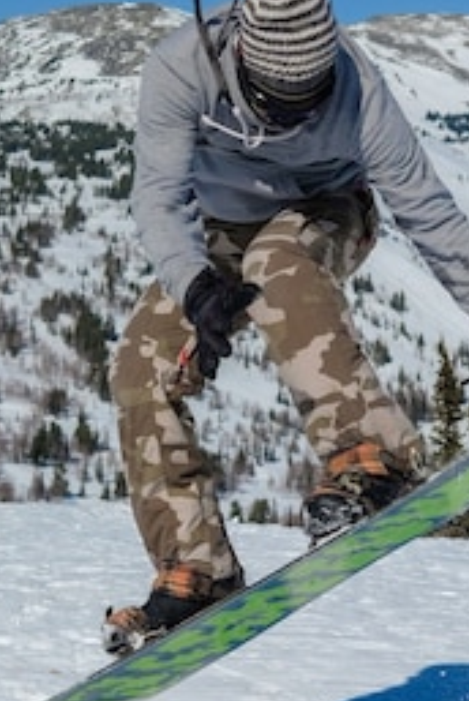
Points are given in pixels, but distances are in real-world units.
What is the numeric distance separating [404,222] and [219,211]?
29.0 inches

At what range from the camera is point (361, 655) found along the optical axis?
8.32m

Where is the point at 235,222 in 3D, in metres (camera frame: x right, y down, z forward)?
(0.01, -0.52, 5.42)

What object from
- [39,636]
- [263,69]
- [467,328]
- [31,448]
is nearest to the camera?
[263,69]

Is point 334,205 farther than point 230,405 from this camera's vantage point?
No

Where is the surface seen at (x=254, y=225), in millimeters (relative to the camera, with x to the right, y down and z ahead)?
(82, -507, 5447)

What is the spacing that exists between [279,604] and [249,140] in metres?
1.72

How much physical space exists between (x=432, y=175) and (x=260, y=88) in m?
0.82

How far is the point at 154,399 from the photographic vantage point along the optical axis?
17.4ft

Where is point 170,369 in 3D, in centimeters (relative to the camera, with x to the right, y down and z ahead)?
(-25, 7, 531)

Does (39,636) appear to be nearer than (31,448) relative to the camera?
Yes

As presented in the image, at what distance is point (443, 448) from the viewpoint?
29.4m

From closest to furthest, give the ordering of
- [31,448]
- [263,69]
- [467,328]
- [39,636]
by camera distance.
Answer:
1. [263,69]
2. [39,636]
3. [31,448]
4. [467,328]

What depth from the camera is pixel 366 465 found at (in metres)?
4.90

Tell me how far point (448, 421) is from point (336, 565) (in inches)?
987

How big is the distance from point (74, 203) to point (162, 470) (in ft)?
169

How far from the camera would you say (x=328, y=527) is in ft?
15.9

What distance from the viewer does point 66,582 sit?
1082cm

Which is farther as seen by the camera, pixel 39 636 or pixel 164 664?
pixel 39 636

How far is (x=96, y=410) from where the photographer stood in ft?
128

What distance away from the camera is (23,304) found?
45.3 meters

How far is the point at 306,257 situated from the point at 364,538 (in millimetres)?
1122

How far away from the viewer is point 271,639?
8.79 metres
